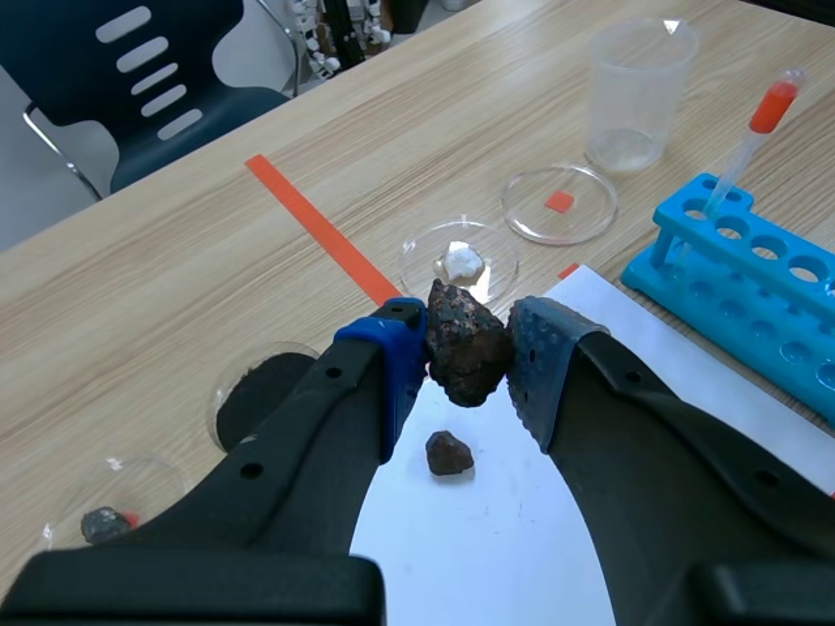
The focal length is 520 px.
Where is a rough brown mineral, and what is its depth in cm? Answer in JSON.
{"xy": [466, 344], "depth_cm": 13.6}
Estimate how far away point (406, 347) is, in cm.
12.6
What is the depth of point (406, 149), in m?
0.493
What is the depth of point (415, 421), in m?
0.329
